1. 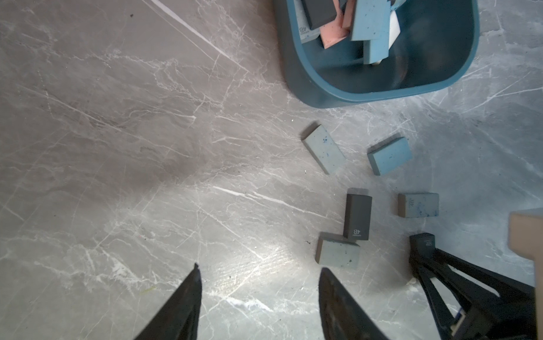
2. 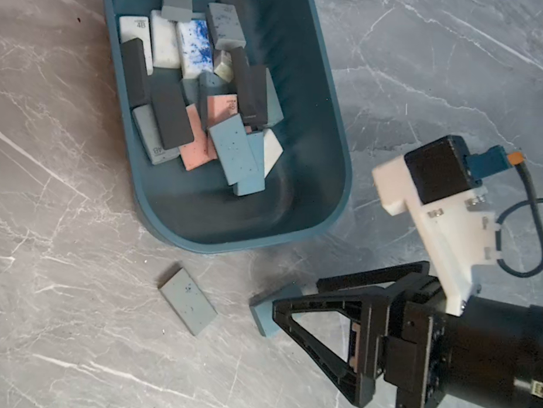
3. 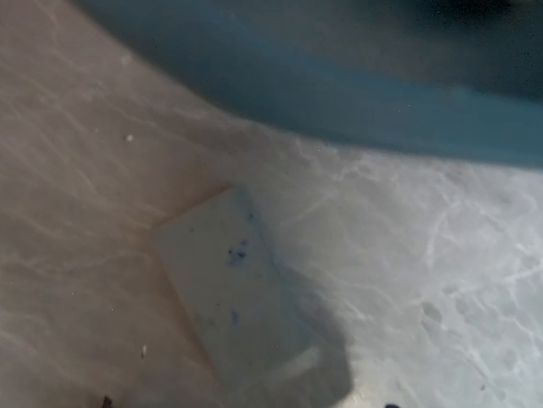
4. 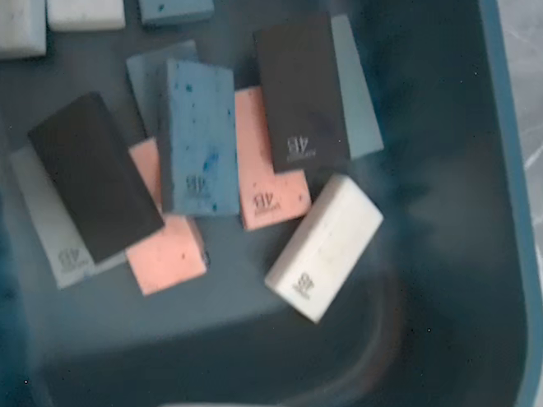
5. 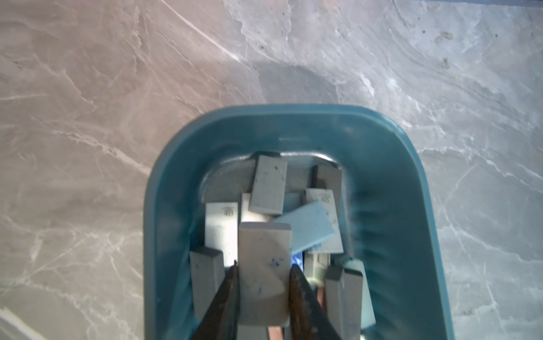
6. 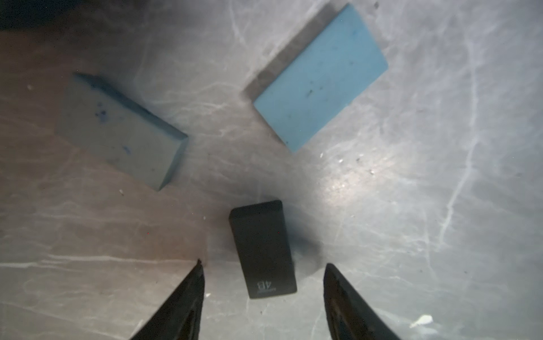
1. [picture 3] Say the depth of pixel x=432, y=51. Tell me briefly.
About 10.1 cm.
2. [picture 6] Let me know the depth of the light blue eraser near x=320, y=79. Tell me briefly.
6.8 cm, roughly.
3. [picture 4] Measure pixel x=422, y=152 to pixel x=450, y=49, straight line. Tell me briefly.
Looks like 3.3 cm.
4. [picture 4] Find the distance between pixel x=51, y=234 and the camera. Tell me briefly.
Close to 17.7 cm.
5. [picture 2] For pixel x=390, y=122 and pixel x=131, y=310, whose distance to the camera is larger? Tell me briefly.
Pixel x=390, y=122 lies farther out.
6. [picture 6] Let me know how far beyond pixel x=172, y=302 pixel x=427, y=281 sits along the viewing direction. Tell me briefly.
I'd say 3.4 cm.
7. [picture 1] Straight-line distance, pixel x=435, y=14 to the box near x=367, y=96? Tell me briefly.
roughly 12.9 cm
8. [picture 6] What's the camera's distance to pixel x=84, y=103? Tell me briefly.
Pixel x=84, y=103 sits about 7.1 cm away.
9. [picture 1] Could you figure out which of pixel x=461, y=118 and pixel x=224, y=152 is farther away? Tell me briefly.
pixel x=461, y=118
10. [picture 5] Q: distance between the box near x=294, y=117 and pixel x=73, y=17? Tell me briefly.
That's roughly 19.7 cm.
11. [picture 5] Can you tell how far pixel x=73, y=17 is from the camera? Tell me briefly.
It's roughly 15.4 cm from the lens.
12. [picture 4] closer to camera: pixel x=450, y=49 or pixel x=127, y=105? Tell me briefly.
Pixel x=450, y=49 is nearer the lens.
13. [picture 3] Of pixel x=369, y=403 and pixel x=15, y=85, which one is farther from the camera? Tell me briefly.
Probably pixel x=369, y=403.
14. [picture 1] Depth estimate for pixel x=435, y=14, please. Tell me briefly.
Roughly 19.5 cm.
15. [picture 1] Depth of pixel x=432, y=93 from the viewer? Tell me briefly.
24.4 cm.
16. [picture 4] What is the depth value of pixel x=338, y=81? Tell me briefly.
Somewhere near 18.0 cm.
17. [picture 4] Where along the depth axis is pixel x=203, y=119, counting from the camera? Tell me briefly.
The depth is 17.3 cm.
